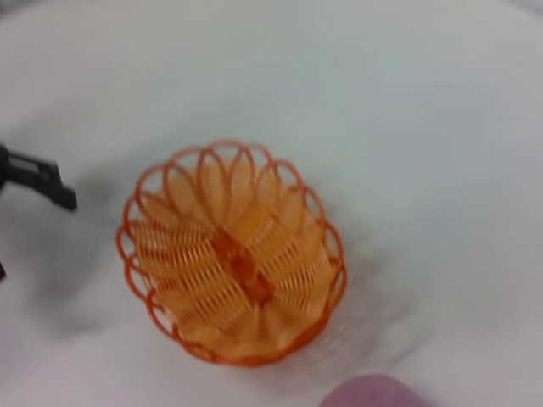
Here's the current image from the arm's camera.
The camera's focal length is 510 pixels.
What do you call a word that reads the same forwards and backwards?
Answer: A palindrome
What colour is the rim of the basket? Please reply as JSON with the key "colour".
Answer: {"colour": "orange-red"}
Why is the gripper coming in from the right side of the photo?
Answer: It's actually coming in from the left side, not the right.
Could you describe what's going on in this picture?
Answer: A round woven basket with a looped rim sits on a pale, plain surface, with a small reddish-orange item inside it. Part of a dark gripper pokes in from the left, and a rounded pinkish-purple thing is cut off at the bottom edge. The whole view is rather blurry.
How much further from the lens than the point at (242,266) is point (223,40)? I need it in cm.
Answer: 18.7 centimeters
